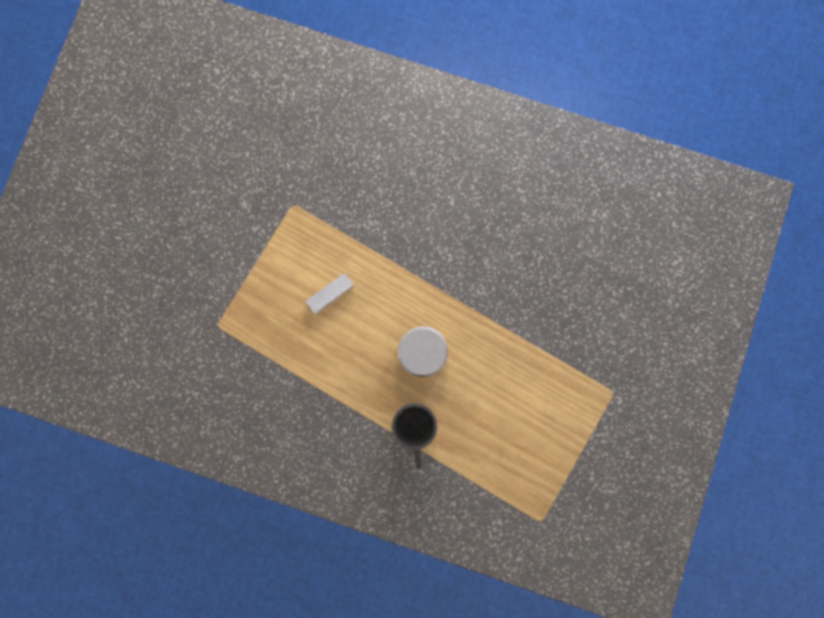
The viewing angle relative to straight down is 6 degrees.
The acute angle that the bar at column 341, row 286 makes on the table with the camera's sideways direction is 36 degrees.
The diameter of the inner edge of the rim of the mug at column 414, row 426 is 0.064 metres.
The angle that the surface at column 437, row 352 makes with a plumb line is 90 degrees.
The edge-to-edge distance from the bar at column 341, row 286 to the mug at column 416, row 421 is 0.217 metres.
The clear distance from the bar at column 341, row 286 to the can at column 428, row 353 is 0.123 metres.
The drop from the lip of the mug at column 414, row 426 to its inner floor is 0.082 metres.
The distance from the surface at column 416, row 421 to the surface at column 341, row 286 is 0.264 metres.
